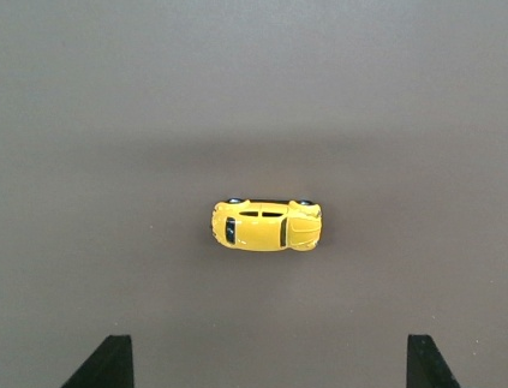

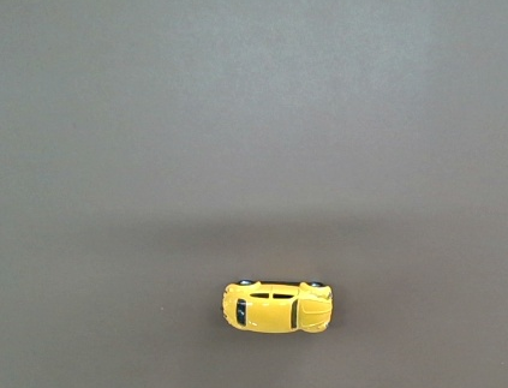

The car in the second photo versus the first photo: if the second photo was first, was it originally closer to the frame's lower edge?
Yes
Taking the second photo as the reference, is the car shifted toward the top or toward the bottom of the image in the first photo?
Toward the top
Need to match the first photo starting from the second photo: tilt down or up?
Down
